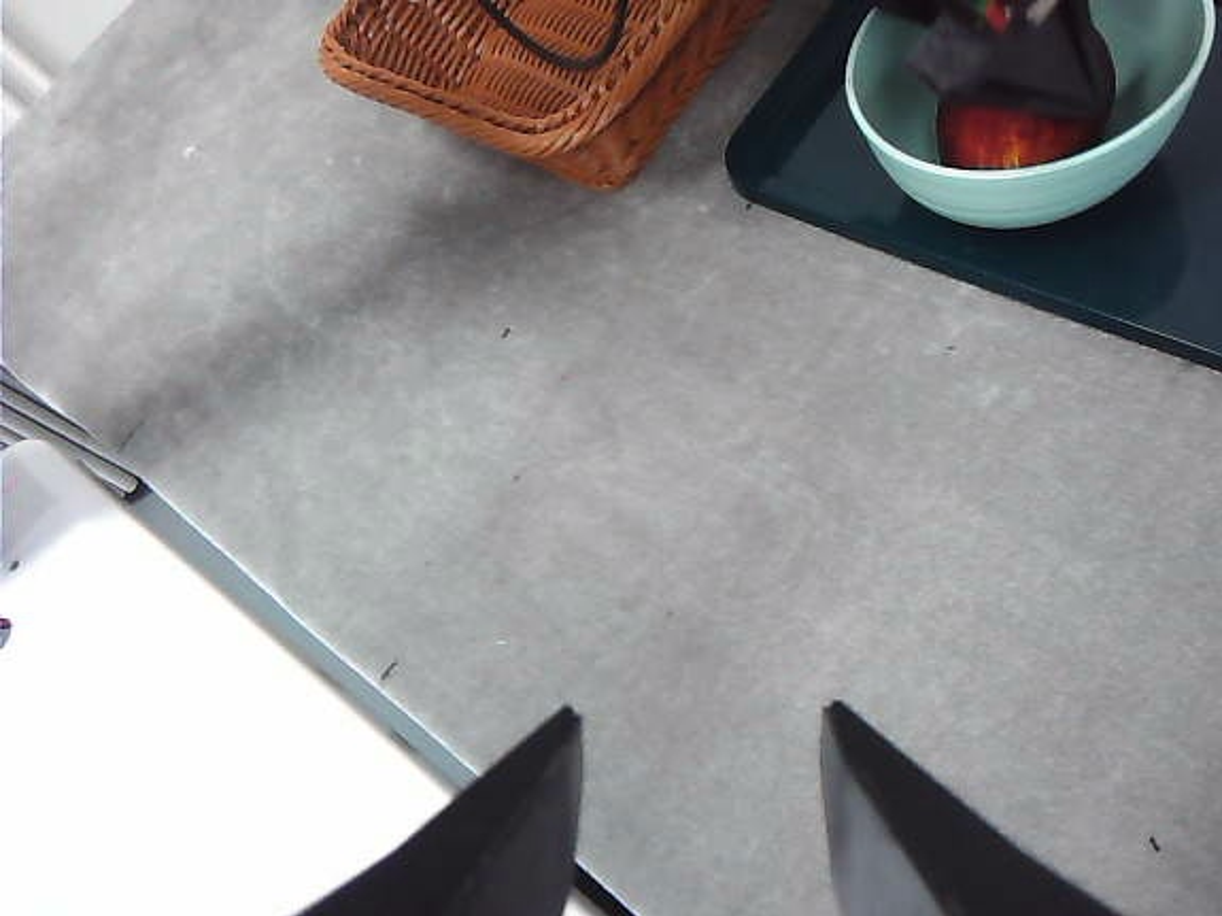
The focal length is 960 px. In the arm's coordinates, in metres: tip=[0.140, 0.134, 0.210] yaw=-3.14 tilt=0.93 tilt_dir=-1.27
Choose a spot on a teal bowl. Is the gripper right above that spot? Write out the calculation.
Teal bowl: pixel (1159, 41)
Going straight down, the gripper lands at: (934, 908)
Gap right in the picture ≈ 0.113 m
Gap up in the picture ≈ 0.276 m
Picture right, in the arm's axes = (cos(yaw), sin(yaw)) = (cos(-3.14), sin(-3.14)) = (-1.000, -0.002)
Picture up, in the arm's axes = (-sin(yaw), cos(yaw)) = (0.002, -1.000)
Move = gap right · picture right + gap up · picture up = 0.113 · (-1.000, -0.002) + 0.276 · (0.002, -1.000) = (-0.112, -0.276) m
Goal = tip + move = (0.140, 0.134) + (-0.112, -0.276) = (0.028, -0.142) m
Length of the move = √((-0.112)² + (-0.276)²) = 0.298 m
Lined up (within 0.02 m)? 0.298 ≥ 0.02, so no
